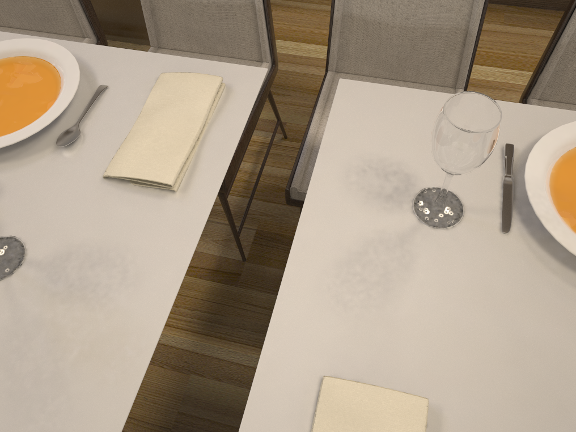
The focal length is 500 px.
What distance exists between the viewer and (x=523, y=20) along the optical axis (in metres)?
2.22

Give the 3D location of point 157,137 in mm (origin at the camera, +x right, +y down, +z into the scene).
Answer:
(-244, -147, 933)

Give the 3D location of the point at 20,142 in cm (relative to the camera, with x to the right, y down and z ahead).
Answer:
(-52, -14, 96)

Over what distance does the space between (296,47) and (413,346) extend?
1.76m

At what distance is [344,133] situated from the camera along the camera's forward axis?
0.93 metres

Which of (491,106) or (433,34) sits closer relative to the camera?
(491,106)

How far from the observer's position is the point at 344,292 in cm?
77

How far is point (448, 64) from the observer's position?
52.8 inches

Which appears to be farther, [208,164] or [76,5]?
[76,5]

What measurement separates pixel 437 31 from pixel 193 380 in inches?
45.9

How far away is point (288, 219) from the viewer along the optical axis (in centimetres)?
173

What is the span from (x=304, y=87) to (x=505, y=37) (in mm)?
922

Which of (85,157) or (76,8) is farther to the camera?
(76,8)

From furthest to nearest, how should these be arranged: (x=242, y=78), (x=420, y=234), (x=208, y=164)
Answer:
(x=242, y=78) > (x=208, y=164) > (x=420, y=234)

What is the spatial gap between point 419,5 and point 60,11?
109cm

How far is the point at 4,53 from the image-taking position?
107 centimetres

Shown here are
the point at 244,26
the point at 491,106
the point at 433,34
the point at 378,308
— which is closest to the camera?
the point at 491,106

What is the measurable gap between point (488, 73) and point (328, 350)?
1.73m

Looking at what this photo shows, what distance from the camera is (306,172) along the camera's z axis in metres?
1.24

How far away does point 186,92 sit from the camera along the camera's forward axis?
0.98 meters

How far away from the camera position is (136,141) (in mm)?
934

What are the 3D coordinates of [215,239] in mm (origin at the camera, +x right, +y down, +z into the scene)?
(-245, 79, 1706)

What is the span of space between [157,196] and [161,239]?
9 centimetres
